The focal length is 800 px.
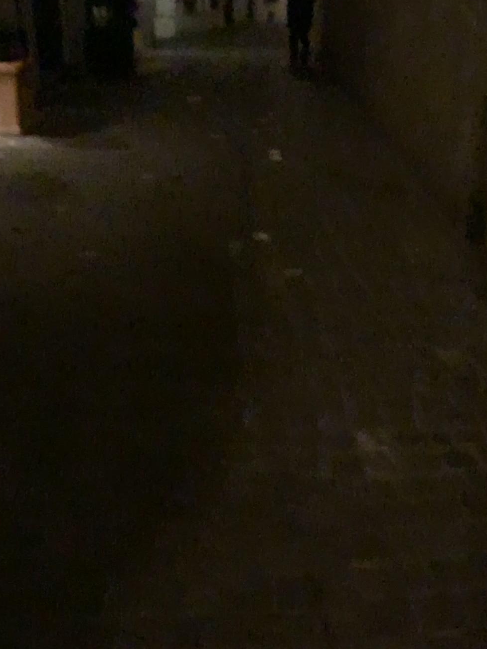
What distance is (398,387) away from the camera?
2.72 meters

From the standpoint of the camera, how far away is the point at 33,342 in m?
2.95

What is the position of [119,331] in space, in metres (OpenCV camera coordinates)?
(-0.47, 0.03, 3.07)

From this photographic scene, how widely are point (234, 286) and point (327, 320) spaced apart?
52 centimetres

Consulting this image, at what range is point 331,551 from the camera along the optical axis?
1.99 m

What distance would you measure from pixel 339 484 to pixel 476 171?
222cm

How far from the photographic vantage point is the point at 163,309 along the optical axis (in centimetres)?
327

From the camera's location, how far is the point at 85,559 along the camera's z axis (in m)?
1.94

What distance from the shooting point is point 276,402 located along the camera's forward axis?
263 cm

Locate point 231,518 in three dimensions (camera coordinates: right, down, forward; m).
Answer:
(-0.03, 0.50, 2.10)

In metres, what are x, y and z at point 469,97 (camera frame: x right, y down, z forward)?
(1.15, -1.16, 3.94)

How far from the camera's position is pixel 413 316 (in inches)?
127

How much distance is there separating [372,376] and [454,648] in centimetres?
118

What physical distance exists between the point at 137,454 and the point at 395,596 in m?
0.85

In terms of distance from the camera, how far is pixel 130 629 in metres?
1.75

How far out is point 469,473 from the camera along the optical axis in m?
2.28
